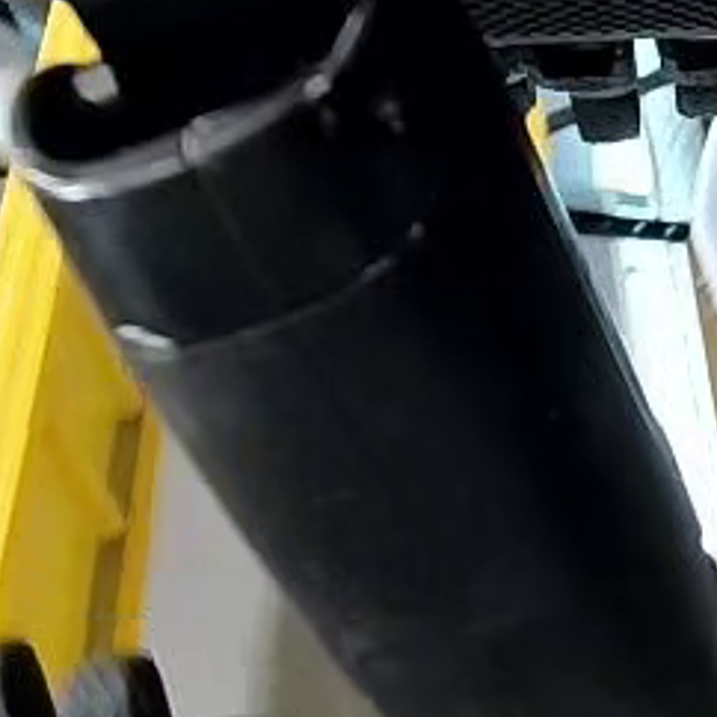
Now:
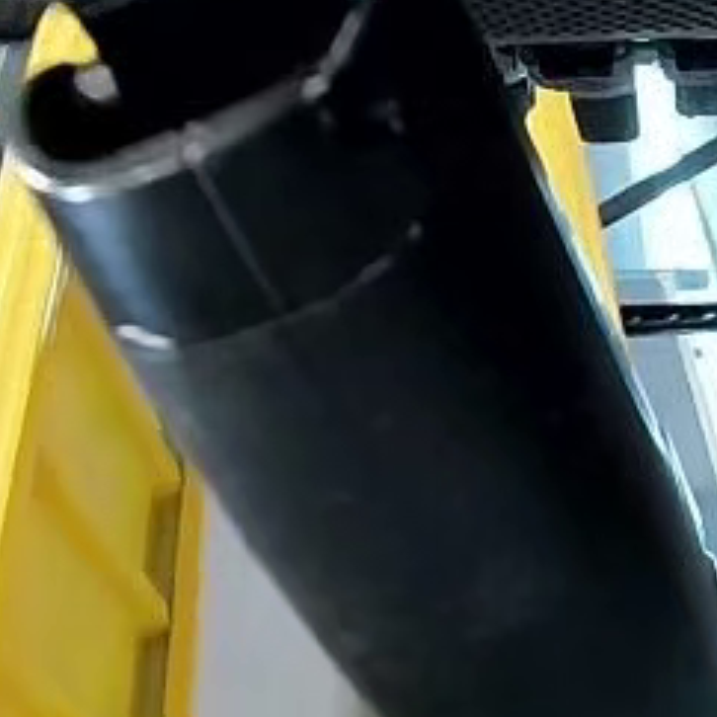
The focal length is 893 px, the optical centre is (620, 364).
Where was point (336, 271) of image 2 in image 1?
on the gripper
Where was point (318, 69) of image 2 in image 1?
on the gripper
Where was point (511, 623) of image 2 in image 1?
on the gripper
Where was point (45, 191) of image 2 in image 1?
on the gripper
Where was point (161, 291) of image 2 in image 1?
on the gripper
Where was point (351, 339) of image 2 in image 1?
on the gripper
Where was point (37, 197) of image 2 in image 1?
on the gripper
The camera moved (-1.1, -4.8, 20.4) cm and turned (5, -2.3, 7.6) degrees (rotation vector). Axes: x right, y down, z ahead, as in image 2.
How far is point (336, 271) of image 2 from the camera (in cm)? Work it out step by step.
Same point in image 1: it moves with the camera, so can't triangulate
Estimated depth ~ 5.5 cm
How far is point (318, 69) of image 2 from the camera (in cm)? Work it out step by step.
Same point in image 1: it moves with the camera, so can't triangulate
Estimated depth ~ 5.2 cm
